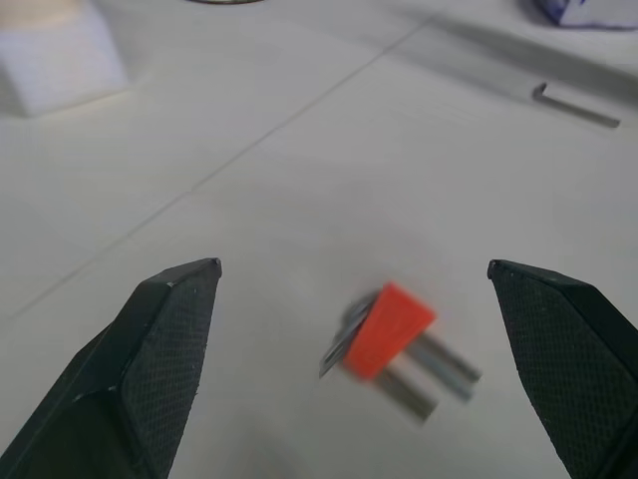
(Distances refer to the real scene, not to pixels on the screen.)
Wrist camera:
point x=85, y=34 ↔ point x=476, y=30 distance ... 371 millimeters
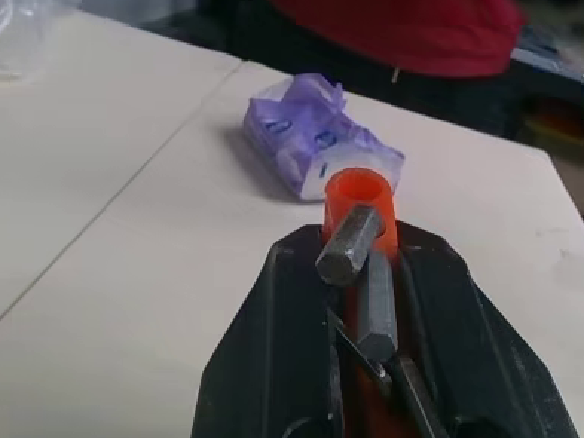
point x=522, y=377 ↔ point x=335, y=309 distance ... 22 millimeters
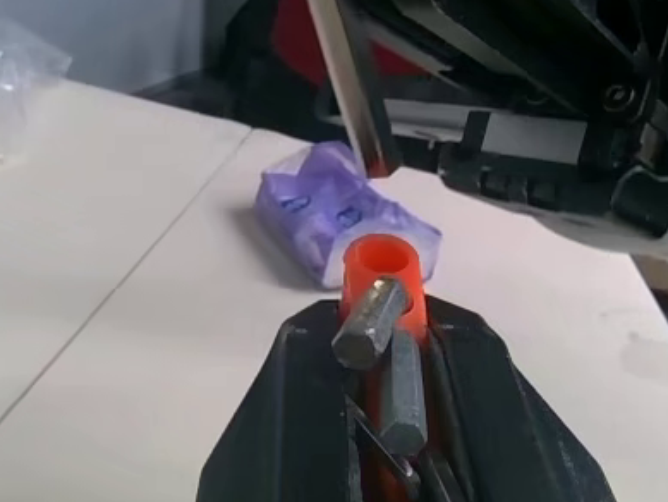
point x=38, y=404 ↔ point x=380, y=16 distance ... 280 millimeters
